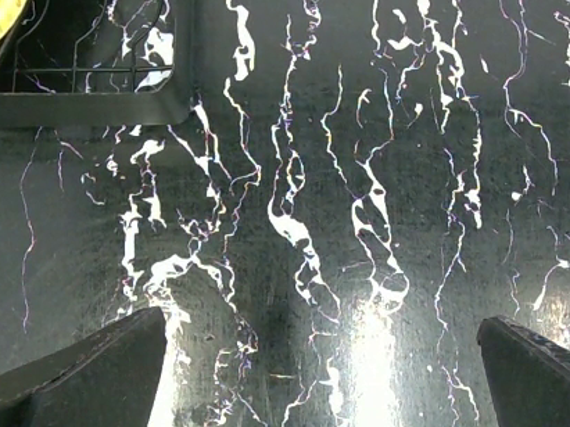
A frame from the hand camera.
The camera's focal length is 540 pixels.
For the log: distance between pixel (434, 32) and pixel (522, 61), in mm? 67
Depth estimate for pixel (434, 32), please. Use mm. 382
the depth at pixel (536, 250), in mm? 358
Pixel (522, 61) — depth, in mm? 382
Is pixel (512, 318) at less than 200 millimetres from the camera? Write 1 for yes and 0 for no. 0
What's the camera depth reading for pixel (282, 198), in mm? 357
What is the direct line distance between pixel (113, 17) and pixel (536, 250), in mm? 322
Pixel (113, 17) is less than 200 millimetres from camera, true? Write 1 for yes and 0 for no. 0
